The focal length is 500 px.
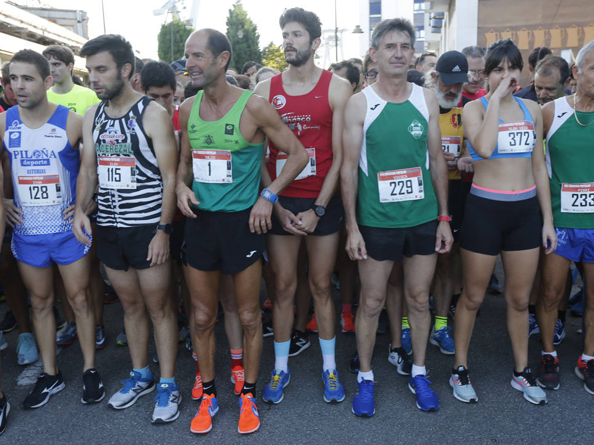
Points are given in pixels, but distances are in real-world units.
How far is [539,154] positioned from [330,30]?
195ft

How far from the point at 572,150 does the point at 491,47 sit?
2.70ft

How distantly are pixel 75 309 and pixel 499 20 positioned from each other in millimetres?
22815

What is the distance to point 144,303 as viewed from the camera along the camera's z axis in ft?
10.8

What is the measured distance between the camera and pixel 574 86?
168 inches

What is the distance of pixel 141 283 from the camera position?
307cm

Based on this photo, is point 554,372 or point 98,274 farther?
point 98,274

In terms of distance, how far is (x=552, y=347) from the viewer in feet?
10.9

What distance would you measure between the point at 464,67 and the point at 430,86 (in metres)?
0.65

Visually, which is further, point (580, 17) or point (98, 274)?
point (580, 17)

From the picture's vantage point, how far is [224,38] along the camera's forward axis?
284 cm

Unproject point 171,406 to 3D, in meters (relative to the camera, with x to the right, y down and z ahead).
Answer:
(-0.76, 1.11, 3.05)

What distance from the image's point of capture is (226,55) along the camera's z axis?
2844 mm

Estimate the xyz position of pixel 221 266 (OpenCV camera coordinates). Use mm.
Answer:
(-445, 256, 2954)

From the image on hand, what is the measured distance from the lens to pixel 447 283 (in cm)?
389

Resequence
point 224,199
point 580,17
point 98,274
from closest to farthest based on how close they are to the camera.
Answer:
point 224,199 → point 98,274 → point 580,17

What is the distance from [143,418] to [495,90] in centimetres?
289

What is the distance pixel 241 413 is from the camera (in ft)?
9.70

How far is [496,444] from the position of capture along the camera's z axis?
265cm

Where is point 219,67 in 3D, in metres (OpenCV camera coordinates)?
(-0.43, -0.86, 2.80)

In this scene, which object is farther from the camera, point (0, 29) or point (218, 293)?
point (0, 29)

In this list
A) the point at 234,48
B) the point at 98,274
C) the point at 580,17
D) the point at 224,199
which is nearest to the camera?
the point at 224,199

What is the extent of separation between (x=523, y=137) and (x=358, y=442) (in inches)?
78.4
